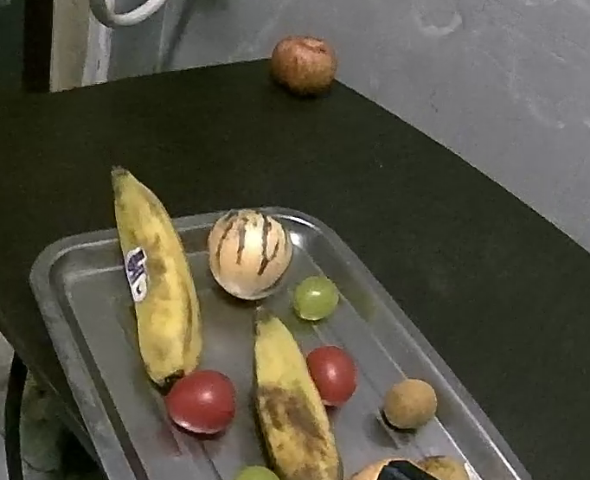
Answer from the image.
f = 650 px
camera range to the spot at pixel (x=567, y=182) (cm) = 58.1
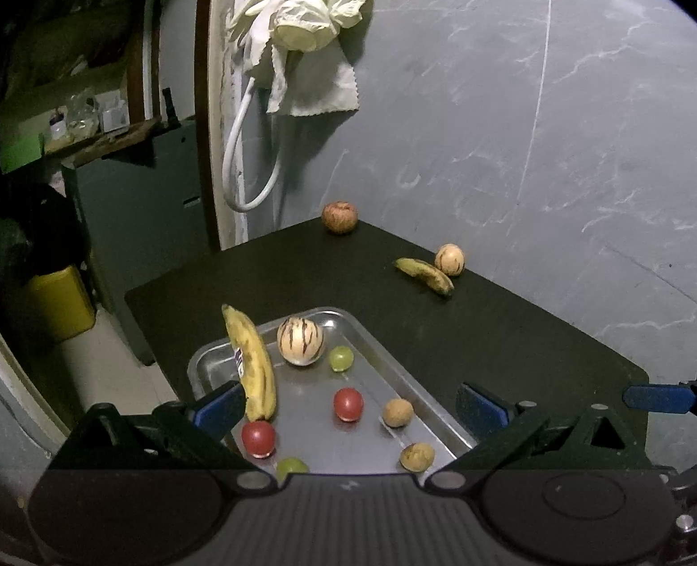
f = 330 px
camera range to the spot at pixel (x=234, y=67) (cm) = 62.5
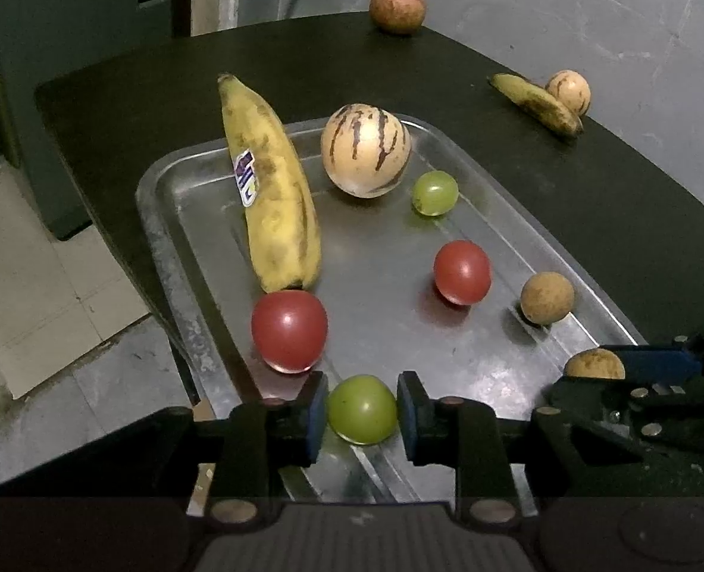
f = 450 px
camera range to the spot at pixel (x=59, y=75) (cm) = 78.4
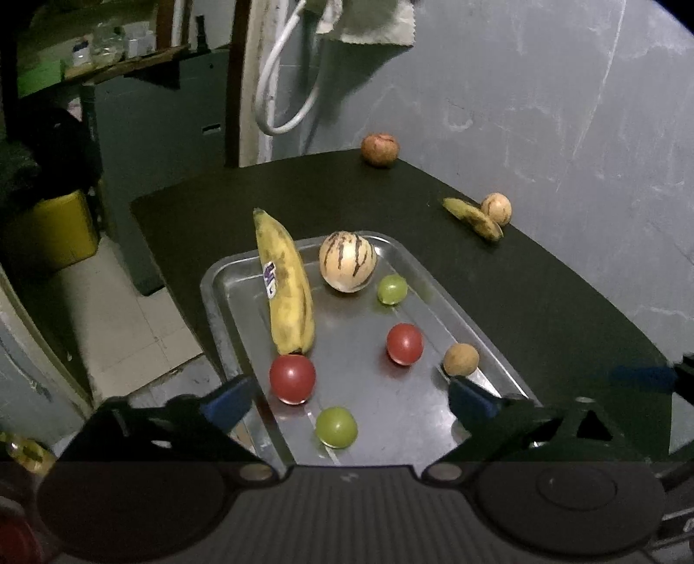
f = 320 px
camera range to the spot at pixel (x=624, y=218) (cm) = 33.6
